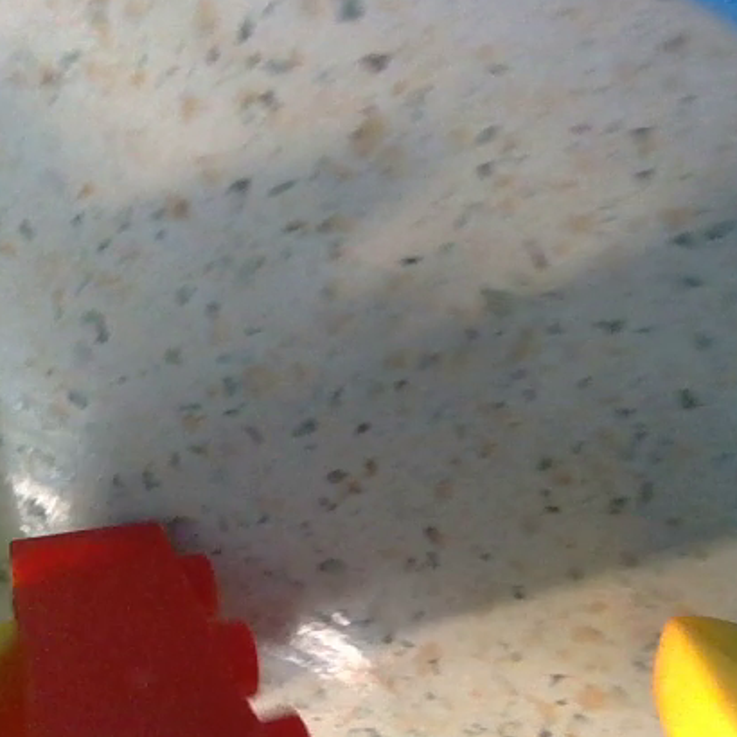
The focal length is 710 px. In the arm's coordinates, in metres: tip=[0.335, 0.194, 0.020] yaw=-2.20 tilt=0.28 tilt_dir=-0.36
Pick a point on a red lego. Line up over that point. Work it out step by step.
Red lego: pixel (135, 674)
Going straight down, the gripper lands at: (360, 623)
Offset right in the picture ≈ -0.020 m
Offset up in the picture ≈ 0.011 m, after correcting for the viewing angle (in raw pixels, the point is below the landing spot)
Picture right, in the arm's axes = (cos(yaw), sin(yaw)) = (cos(-2.20), sin(-2.20)) = (-0.589, -0.808)
Picture up, in the arm's axes = (-sin(yaw), cos(yaw)) = (0.808, -0.589)
Move = offset right × picture right + offset up × picture up = -0.020 × (-0.589, -0.808) + 0.011 × (0.808, -0.589) = (0.021, 0.010) m
New position = tip + move = (0.335, 0.194) + (0.021, 0.010) = (0.356, 0.204) m
Distance to move = √(0.021² + 0.010²) = 0.023 m
Lined up before the move (within 0.02 m)? 0.023 ≥ 0.02, so no
